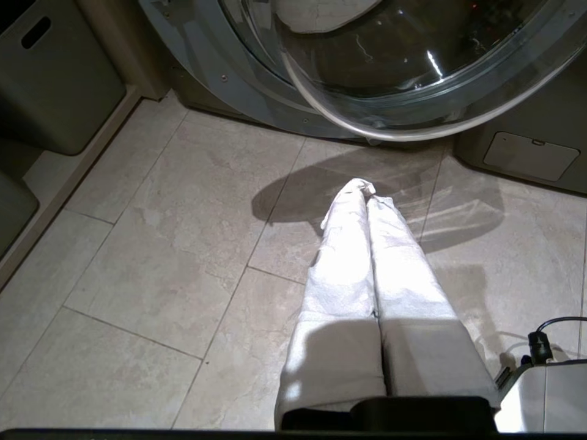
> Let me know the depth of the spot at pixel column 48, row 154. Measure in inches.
Roughly 38.8 inches from the viewpoint.
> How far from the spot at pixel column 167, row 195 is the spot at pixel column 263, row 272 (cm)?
Best guess: 30.9 centimetres.
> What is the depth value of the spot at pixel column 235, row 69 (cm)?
Close to 43.1 centimetres.
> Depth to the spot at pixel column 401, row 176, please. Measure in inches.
35.8 inches from the camera.
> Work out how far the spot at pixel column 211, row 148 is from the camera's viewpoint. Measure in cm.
101.0 centimetres from the camera.
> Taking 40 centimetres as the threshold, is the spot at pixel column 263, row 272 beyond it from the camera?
yep
